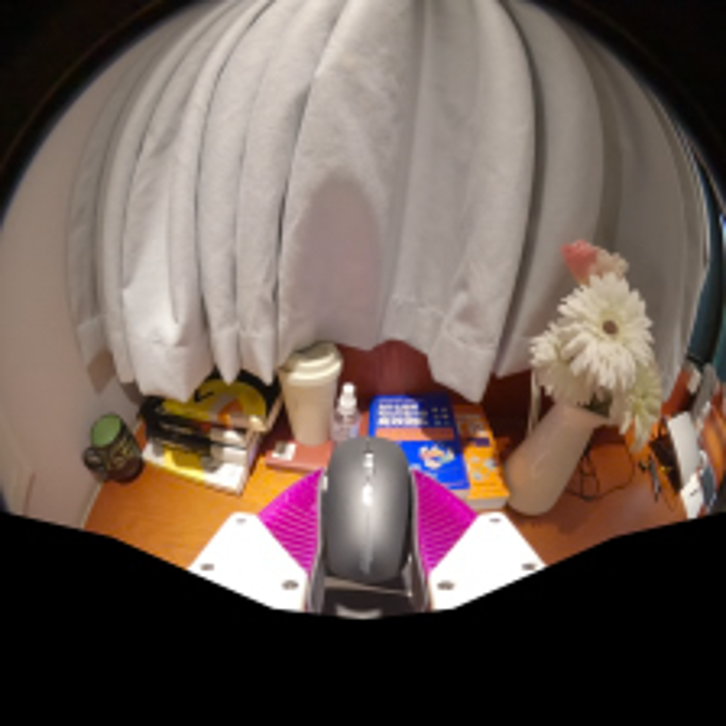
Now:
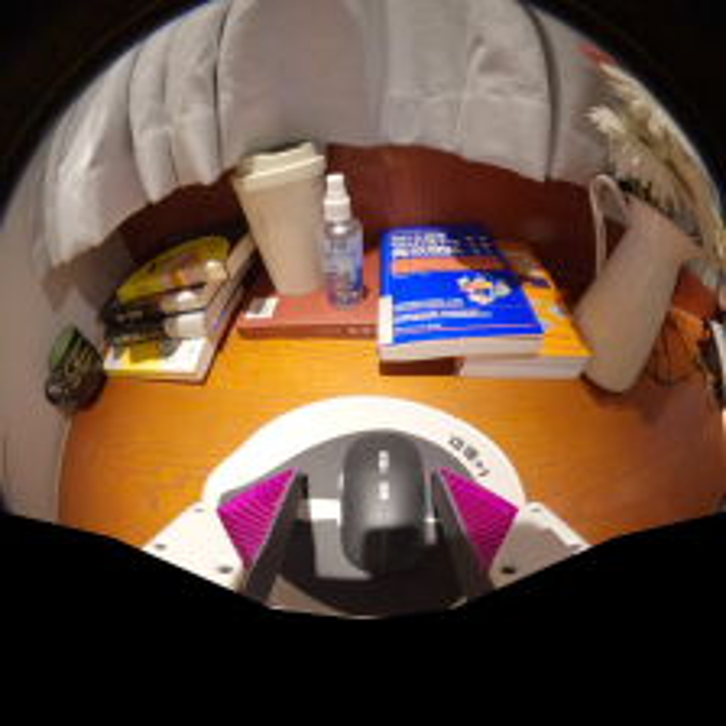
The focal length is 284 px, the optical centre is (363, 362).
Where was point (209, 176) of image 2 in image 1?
[268, 378]
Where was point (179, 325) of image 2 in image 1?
[224, 453]
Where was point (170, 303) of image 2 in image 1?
[218, 436]
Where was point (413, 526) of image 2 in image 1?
[379, 592]
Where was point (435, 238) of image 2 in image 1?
[410, 409]
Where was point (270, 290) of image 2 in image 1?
[290, 437]
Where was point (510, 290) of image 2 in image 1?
[454, 456]
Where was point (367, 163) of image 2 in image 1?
[368, 349]
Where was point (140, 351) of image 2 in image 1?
[183, 458]
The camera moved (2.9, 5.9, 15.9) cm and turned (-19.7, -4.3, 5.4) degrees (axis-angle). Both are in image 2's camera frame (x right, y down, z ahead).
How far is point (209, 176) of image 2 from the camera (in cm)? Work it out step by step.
Match in image 1: (268, 378)
Lens distortion: too large to triangulate
Estimated depth ≈ 15.5 cm
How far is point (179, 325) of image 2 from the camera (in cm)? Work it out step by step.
Match in image 1: (224, 453)
Lens distortion: too large to triangulate
Estimated depth ≈ 26.1 cm
